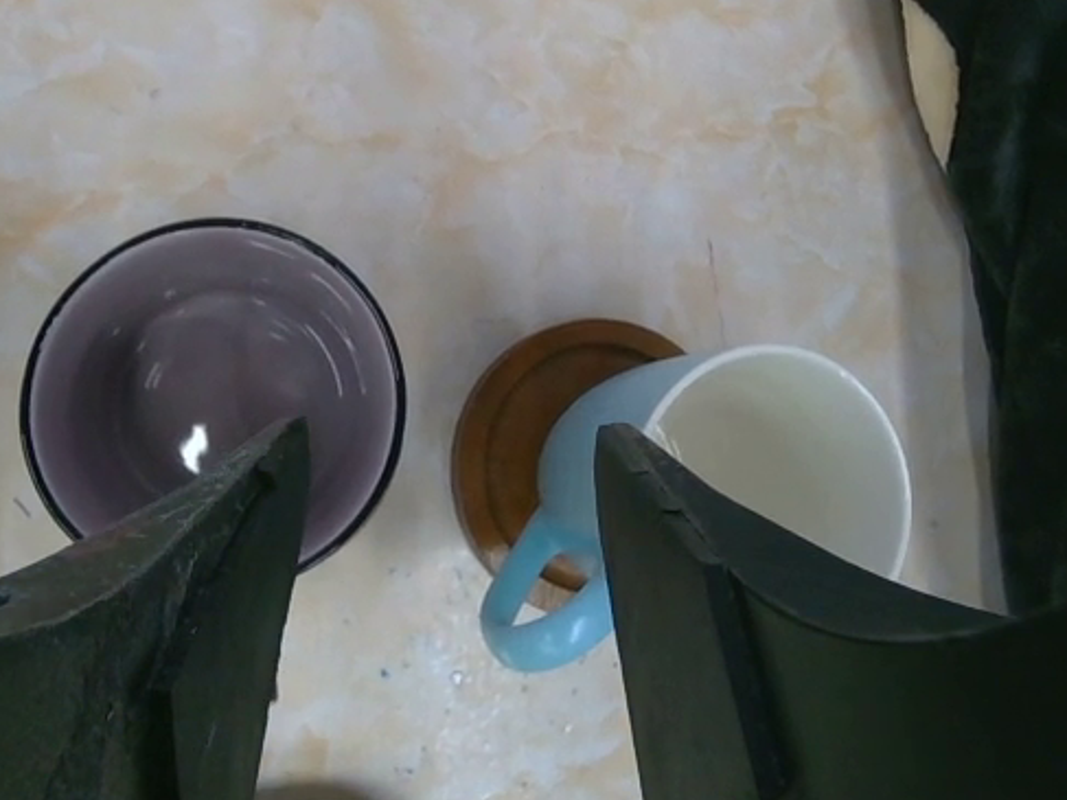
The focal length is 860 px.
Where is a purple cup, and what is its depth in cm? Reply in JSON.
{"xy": [213, 386], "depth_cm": 28.1}
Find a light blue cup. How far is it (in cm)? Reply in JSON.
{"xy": [770, 452], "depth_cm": 26.9}
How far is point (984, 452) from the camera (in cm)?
36.9
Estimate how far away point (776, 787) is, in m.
0.068
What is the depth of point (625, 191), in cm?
34.0
